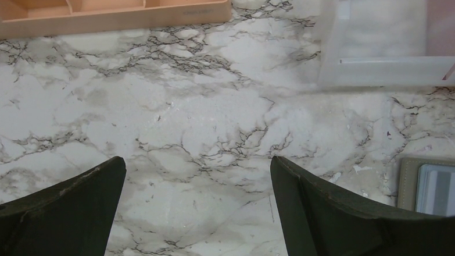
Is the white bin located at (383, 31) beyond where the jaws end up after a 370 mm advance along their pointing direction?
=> nope
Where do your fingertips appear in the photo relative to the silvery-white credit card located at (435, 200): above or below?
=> above
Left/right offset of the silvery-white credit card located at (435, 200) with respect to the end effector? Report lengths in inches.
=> right: 8.4 in
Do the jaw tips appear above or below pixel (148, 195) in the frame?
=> above
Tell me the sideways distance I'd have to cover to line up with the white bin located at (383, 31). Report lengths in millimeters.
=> right: 183 mm
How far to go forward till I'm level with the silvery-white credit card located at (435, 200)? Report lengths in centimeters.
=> 1.5 cm
